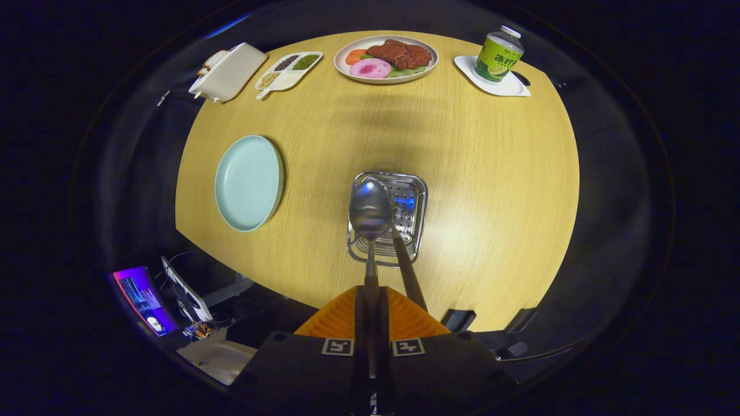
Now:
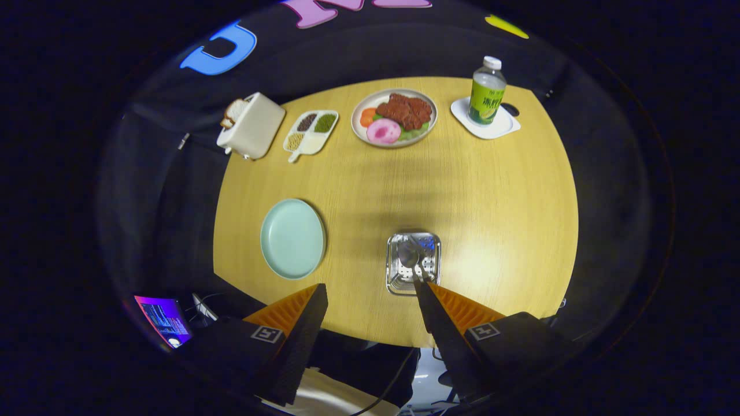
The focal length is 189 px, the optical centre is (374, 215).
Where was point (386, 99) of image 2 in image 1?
[380, 43]
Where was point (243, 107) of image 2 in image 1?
[224, 55]
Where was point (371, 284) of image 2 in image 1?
[333, 241]
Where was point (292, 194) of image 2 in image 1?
[255, 131]
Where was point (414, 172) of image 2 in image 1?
[400, 110]
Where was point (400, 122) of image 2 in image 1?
[392, 62]
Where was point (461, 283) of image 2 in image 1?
[443, 252]
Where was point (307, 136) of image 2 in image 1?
[283, 74]
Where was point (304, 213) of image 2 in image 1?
[264, 151]
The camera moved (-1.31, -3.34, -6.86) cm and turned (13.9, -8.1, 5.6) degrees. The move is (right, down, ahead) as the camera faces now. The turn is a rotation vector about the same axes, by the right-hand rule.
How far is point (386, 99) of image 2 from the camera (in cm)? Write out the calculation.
Same point in image 1: (380, 43)
Lens distortion: too large to triangulate
Depth ≈ 40.0 cm
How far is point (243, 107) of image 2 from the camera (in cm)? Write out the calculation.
Same point in image 1: (224, 55)
Lens distortion: too large to triangulate
Depth ≈ 37.3 cm
